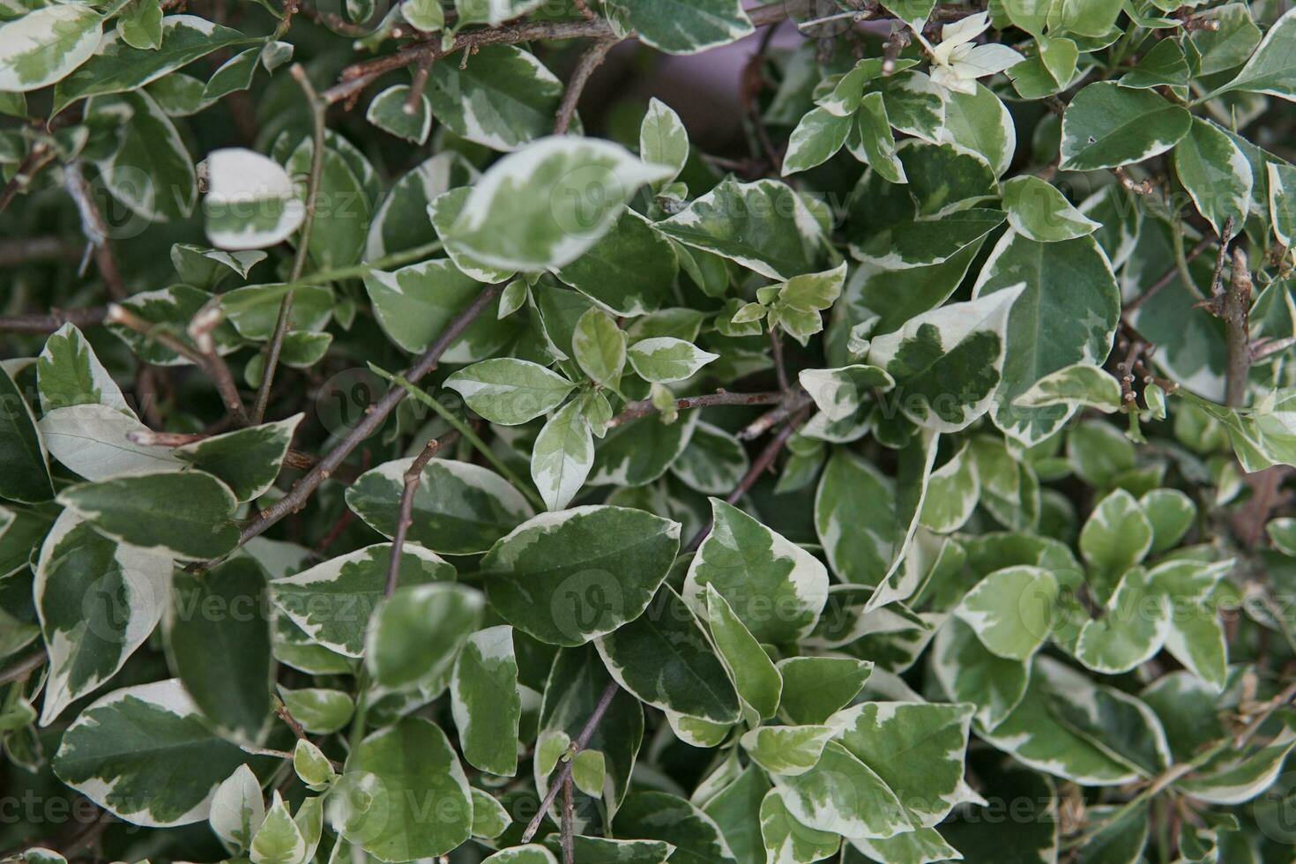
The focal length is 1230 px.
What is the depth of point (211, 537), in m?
0.364
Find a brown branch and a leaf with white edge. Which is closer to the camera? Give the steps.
Brown branch: at (369, 420), depth ≈ 39.3 cm
Leaf with white edge: at (548, 201), depth ≈ 28.1 cm
Comparison: 28.1 < 39.3
Answer: leaf with white edge
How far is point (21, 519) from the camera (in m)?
0.393
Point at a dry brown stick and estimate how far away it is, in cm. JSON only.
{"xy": [301, 242], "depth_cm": 39.4}
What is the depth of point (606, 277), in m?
0.396
